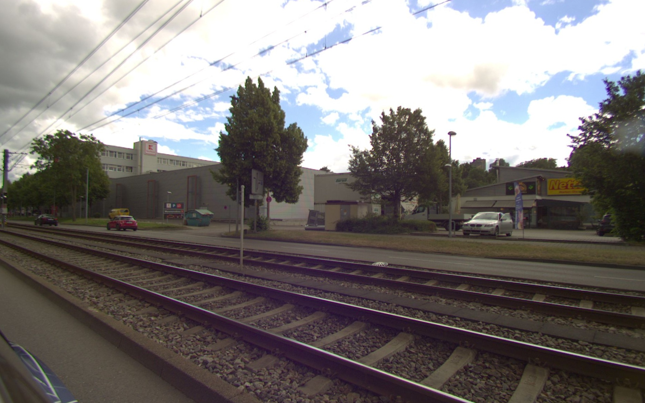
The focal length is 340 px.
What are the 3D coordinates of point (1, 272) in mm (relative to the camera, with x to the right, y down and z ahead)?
(-8346, 1791, 8764)

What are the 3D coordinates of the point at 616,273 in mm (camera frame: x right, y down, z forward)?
(8399, 1996, 10021)

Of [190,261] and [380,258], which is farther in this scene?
[380,258]

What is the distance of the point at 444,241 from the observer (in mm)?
17443

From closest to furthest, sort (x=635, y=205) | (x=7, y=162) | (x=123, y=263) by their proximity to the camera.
(x=123, y=263), (x=635, y=205), (x=7, y=162)

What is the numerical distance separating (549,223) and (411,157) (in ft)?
94.4

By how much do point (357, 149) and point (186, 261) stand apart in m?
17.6

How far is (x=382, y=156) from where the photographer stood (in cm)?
2345

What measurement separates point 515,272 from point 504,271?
0.27 m

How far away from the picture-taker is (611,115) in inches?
731

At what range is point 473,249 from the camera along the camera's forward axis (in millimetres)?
15247

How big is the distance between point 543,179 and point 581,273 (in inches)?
1421

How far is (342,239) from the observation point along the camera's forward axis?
2042cm

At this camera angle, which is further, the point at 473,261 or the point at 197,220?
the point at 197,220

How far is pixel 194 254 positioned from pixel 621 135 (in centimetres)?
1887

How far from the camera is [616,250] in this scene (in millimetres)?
13303

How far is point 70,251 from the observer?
13248mm

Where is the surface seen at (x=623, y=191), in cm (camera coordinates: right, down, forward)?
(1562, -52, 1822)

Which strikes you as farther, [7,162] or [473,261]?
[7,162]

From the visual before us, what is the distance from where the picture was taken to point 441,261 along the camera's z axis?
41.2ft

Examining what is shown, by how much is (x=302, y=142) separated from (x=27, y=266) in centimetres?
1958

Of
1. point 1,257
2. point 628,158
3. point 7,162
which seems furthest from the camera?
point 7,162

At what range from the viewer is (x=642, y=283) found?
8.21m
